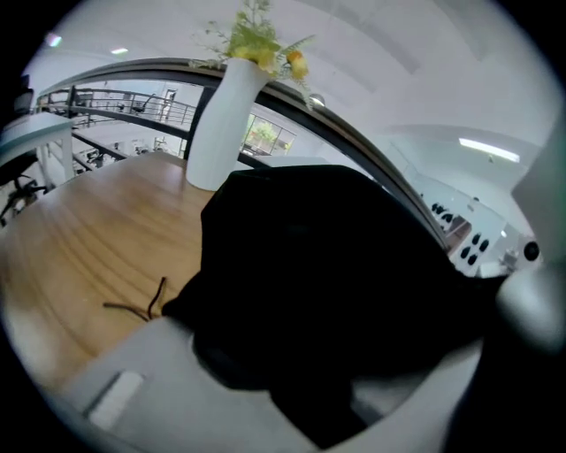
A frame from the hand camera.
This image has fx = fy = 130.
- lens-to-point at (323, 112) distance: 29.7 centimetres
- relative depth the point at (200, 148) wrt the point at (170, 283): 10.0 centimetres
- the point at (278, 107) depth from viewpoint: 29.2 centimetres
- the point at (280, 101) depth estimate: 28.2 centimetres
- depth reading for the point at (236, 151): 23.3 centimetres
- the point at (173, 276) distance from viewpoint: 9.9 centimetres
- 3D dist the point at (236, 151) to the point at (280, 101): 21.1 centimetres
